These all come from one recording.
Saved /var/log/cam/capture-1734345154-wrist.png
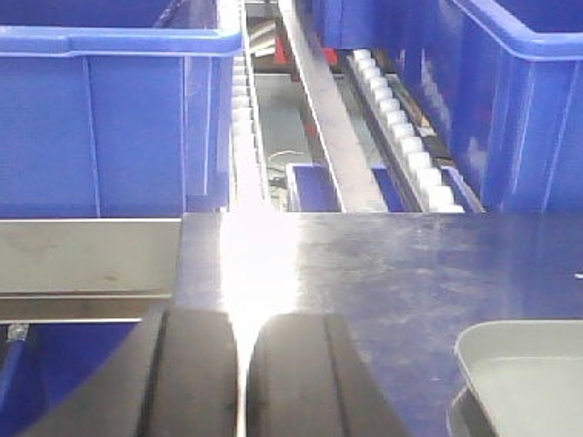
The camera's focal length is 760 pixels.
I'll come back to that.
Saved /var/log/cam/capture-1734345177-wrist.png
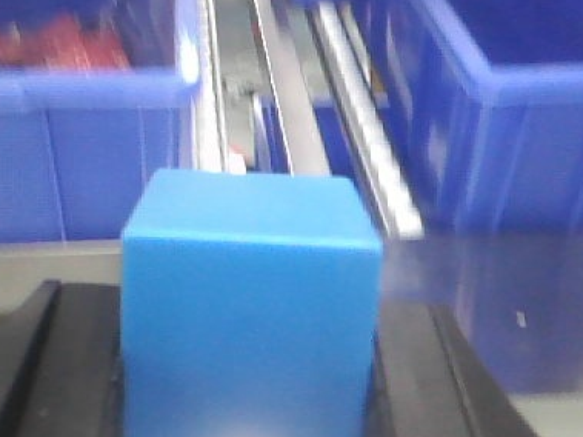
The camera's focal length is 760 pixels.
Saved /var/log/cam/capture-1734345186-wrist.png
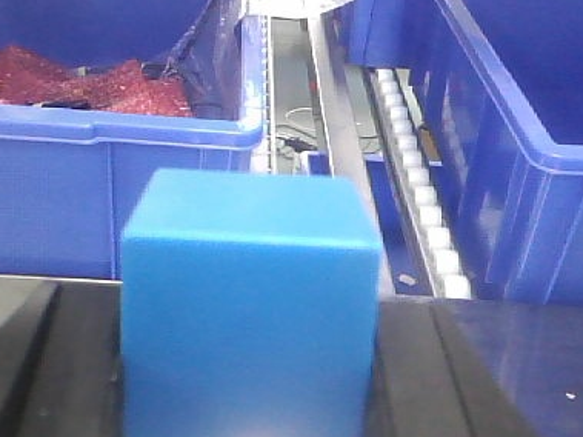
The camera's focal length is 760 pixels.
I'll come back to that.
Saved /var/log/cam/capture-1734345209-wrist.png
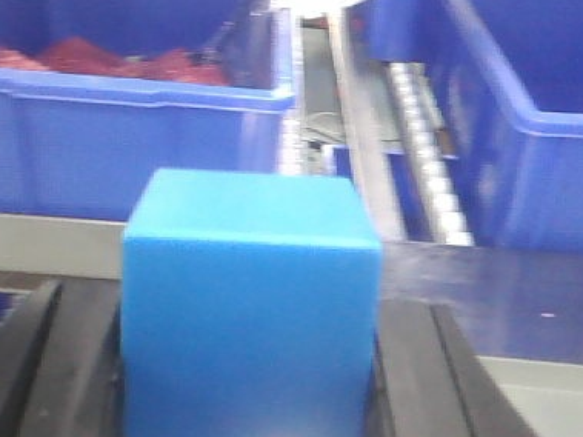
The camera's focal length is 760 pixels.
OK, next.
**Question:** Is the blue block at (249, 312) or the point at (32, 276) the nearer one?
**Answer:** The blue block at (249, 312) is in front.

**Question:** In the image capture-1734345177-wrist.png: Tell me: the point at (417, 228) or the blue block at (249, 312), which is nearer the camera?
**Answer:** The blue block at (249, 312) is nearer the lens.

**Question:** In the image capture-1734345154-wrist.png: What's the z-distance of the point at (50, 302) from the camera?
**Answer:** Maybe 600 mm.

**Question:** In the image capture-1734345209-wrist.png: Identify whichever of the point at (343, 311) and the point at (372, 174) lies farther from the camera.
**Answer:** It would be the point at (372, 174).

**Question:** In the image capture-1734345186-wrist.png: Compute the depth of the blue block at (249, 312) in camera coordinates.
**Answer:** Its depth is about 100 mm.

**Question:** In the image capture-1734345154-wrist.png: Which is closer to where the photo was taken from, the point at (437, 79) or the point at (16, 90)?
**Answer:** The nearer one is the point at (16, 90).

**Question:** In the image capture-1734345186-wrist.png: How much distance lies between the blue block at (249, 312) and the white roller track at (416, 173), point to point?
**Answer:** It's about 747 mm.

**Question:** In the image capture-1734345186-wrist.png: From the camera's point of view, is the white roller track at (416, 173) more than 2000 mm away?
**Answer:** no

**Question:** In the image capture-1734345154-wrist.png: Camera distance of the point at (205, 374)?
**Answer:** I'd estimate 98 mm.

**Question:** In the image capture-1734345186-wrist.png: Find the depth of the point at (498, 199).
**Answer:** That's 632 mm.

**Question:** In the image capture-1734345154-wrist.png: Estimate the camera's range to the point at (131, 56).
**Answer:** It's roughly 504 mm from the lens.

